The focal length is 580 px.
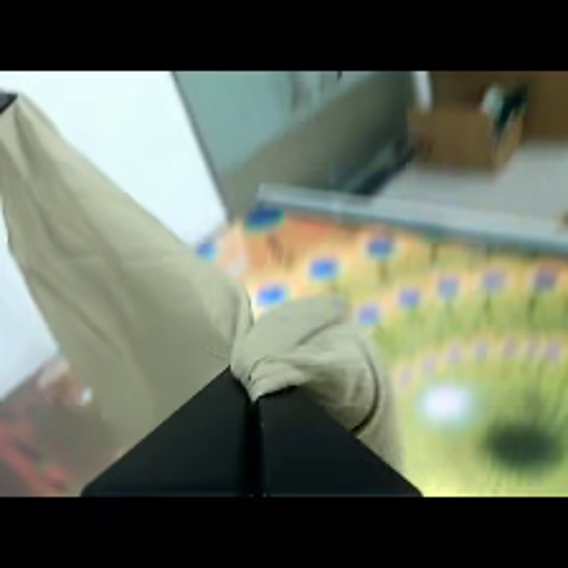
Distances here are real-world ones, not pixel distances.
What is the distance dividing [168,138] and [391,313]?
0.75 meters

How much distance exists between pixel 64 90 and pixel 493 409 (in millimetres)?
1030

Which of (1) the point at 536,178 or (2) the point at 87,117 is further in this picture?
(1) the point at 536,178

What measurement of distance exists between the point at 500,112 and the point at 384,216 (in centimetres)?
175.8

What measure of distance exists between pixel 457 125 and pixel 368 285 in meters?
1.94

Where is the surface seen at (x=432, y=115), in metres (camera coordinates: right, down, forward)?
(0.870, -0.936, 2.733)

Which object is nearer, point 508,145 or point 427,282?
point 427,282

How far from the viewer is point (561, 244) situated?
1019mm

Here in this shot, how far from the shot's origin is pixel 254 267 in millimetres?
1264

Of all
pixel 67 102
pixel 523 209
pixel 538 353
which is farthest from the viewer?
pixel 523 209

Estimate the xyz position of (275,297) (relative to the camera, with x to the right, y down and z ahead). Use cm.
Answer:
(5.6, -3.3, 114.6)

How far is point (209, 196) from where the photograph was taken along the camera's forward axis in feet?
5.10

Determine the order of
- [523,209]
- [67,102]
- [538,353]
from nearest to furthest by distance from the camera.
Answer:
[538,353] → [67,102] → [523,209]

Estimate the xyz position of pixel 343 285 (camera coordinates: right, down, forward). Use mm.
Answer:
(186, -56, 1118)

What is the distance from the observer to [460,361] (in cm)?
87.3

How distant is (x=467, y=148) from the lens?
8.918 feet

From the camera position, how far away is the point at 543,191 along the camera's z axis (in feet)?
8.15

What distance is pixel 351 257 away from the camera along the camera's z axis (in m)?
1.19

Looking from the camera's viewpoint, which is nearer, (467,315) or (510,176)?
(467,315)

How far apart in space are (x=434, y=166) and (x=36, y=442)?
247.2cm

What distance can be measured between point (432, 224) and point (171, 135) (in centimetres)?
66.9

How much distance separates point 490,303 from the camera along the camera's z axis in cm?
96.0

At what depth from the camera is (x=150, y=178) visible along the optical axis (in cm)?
141.8
